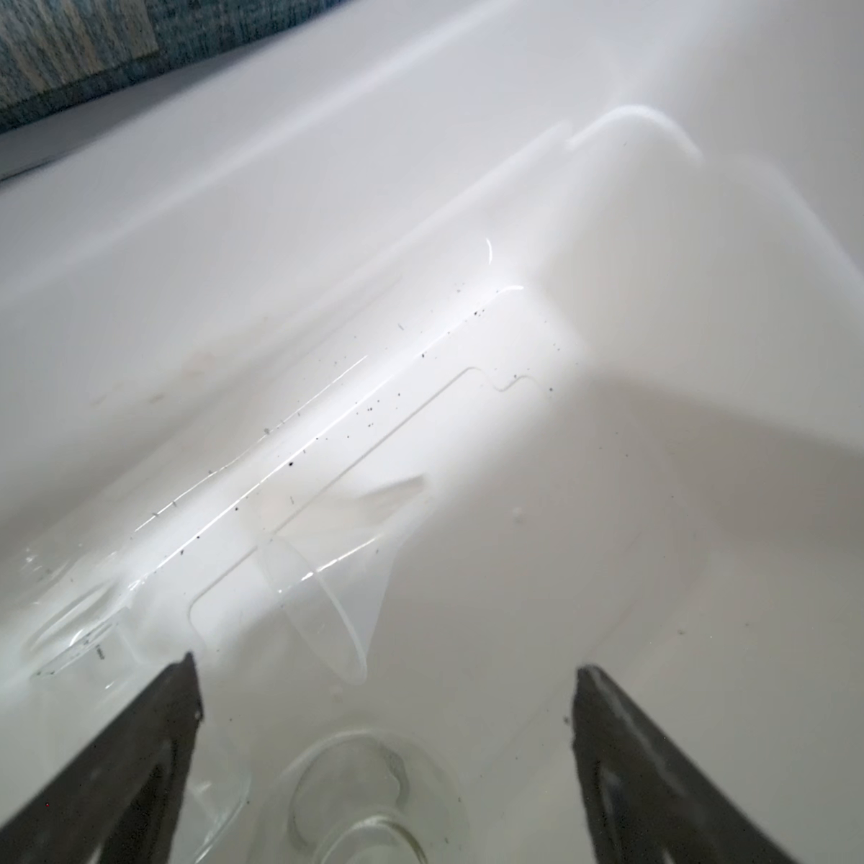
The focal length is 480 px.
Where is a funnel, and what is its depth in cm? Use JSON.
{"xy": [327, 559], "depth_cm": 22.2}
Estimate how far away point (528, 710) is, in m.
0.23
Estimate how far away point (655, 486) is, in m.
0.26
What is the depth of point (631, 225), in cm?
19.4
